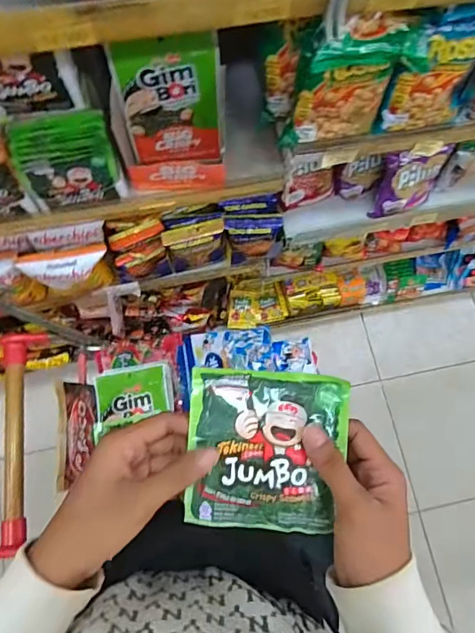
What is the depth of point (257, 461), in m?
0.330
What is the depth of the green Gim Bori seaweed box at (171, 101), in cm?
59.3
